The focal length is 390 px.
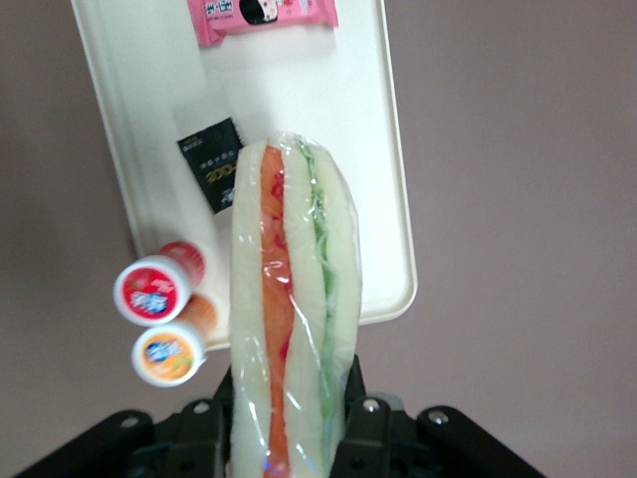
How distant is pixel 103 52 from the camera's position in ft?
1.11

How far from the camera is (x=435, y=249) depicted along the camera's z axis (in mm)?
399

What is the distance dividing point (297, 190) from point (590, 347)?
0.45 meters

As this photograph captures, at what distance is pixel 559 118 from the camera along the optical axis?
37.8 cm

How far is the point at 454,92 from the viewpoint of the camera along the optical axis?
1.203 ft

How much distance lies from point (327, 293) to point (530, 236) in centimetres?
33.9

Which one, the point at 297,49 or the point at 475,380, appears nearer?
the point at 297,49

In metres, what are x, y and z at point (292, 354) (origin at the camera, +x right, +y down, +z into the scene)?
(-0.011, 0.039, 0.132)

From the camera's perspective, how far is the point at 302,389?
0.417ft

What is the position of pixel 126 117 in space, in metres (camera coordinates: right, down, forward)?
(-0.181, -0.113, 0.352)

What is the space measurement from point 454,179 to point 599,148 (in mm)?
154

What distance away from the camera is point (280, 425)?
12.3 cm

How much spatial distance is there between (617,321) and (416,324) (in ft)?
0.76

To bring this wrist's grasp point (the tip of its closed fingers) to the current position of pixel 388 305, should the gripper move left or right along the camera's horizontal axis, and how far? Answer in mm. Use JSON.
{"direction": "right", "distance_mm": 79}

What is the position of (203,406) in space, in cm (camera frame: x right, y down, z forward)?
(-3.5, 4.9, 11.1)

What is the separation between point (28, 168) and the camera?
35.7cm

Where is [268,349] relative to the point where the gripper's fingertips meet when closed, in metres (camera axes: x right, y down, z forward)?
(-0.009, -0.016, -0.023)

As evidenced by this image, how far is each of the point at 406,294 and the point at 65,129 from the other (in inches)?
14.49

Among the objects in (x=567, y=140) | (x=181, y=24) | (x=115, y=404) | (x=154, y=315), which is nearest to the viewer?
(x=154, y=315)

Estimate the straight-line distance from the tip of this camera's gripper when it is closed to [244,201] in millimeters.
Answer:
72

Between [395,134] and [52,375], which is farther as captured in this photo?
[52,375]

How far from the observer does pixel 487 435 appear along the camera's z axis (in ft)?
0.30

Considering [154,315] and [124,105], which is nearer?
[154,315]

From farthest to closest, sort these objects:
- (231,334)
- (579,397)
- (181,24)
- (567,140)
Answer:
(579,397) > (567,140) > (181,24) > (231,334)

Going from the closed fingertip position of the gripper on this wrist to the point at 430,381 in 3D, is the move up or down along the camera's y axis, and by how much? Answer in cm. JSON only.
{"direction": "down", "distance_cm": 10.8}

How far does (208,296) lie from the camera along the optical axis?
392 millimetres

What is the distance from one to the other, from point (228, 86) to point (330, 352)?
0.30 m
